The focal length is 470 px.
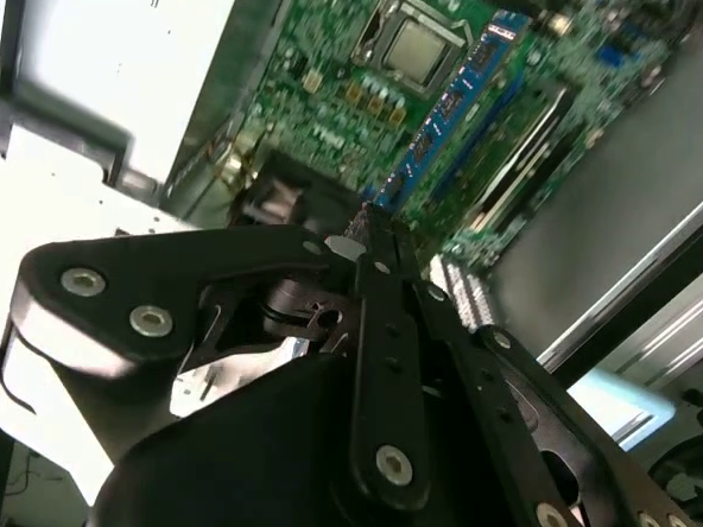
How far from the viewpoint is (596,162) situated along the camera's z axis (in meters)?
0.354

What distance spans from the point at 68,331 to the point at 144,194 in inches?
7.46

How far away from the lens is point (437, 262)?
40.7 centimetres

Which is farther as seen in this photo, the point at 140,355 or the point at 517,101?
the point at 517,101

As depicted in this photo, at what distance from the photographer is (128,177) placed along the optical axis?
9.34 inches

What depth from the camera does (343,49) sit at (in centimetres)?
33.5

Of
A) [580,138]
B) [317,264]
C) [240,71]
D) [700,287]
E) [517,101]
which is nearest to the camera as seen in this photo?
[317,264]

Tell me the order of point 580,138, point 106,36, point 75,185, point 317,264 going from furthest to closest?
point 580,138 → point 75,185 → point 106,36 → point 317,264

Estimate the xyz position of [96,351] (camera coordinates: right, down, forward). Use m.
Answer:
(-0.037, 0.013, 0.068)

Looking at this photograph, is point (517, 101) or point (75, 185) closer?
point (75, 185)

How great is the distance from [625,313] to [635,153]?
0.129 metres

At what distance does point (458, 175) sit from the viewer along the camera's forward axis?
1.163 ft

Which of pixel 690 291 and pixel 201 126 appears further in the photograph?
pixel 690 291

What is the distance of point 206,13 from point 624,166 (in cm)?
28.3

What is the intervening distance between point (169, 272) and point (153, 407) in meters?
0.024

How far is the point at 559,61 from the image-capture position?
334 mm

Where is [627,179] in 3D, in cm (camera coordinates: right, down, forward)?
(18.5, -5.6, 31.6)

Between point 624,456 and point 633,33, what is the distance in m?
0.326

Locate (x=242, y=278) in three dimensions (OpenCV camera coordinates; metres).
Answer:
(-0.022, 0.003, 0.096)

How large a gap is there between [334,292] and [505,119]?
26.1cm

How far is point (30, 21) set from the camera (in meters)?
0.201

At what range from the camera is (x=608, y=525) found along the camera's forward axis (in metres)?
0.085

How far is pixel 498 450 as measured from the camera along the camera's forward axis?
0.077 metres
